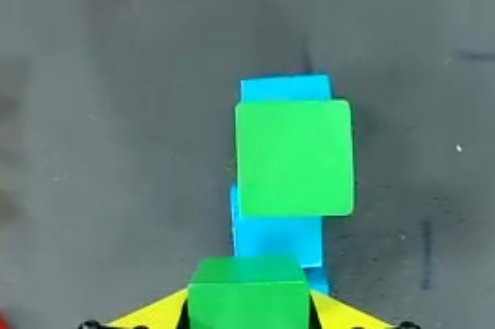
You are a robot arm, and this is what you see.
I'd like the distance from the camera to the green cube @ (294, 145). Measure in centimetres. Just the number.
9.8
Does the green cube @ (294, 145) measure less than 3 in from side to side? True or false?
true
